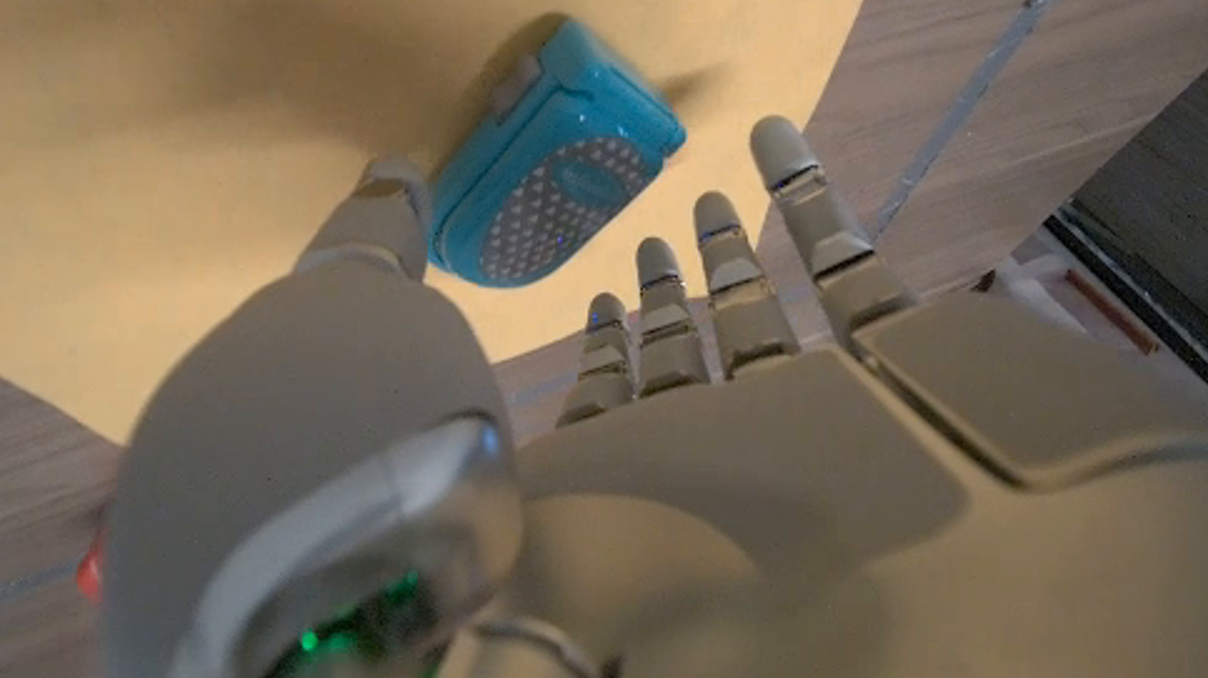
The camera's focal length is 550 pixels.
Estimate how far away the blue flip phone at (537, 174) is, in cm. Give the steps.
Physical span ≈ 8.0 cm
Endpoints: (450, 272), (630, 71)
Span in pixels = √((630 - 450)² + (272 - 71)²) = 270 px
Depth = focal length × physical span / span in pixels = 550 × 8.0 / 270 = 16.3 cm
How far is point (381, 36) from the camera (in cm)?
14.2
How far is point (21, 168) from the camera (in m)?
0.134
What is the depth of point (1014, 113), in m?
0.301
